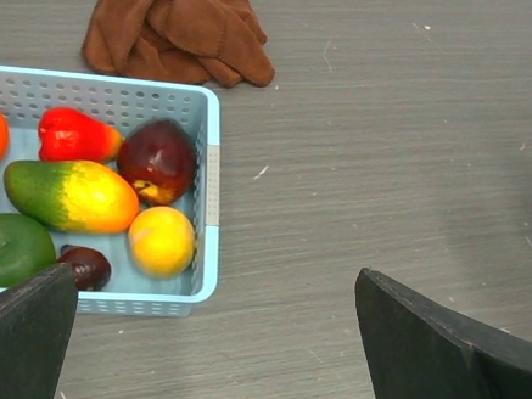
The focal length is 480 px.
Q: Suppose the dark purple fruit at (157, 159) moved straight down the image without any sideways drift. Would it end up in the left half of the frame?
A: yes
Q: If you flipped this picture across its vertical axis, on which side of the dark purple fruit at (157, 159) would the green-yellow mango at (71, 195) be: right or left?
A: right
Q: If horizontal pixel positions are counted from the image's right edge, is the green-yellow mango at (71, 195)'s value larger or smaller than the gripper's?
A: larger
